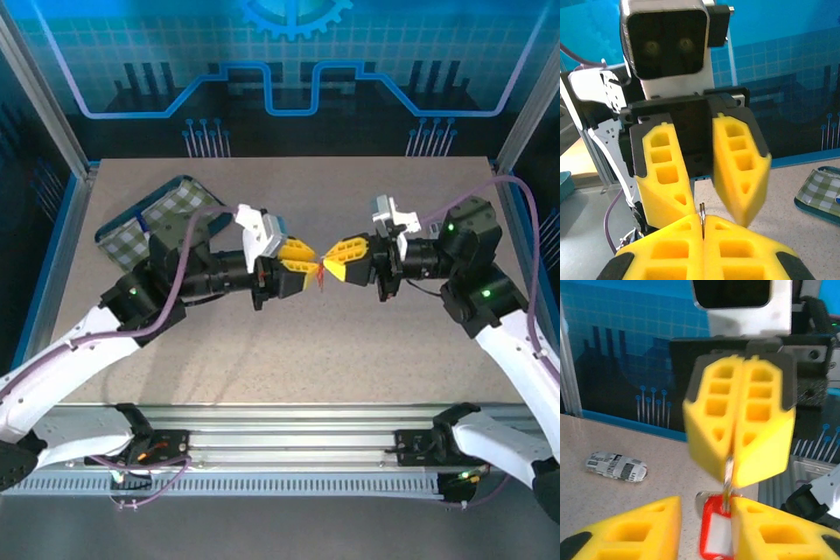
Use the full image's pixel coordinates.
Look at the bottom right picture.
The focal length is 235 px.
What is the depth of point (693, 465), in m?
0.67
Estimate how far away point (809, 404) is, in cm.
15.2
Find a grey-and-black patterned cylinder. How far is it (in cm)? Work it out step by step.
Position in the image: (618, 466)
Edges: (586, 460), (646, 472)
Span in pixels = sqrt((646 - 586)**2 + (472 - 460)**2) = 61 px
True span ~ 15.8 cm
Distance = focal length * true span / span in pixels = 235 * 15.8 / 61 = 60.9 cm
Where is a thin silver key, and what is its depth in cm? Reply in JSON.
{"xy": [727, 471], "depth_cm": 9.0}
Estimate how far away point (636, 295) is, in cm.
61.6
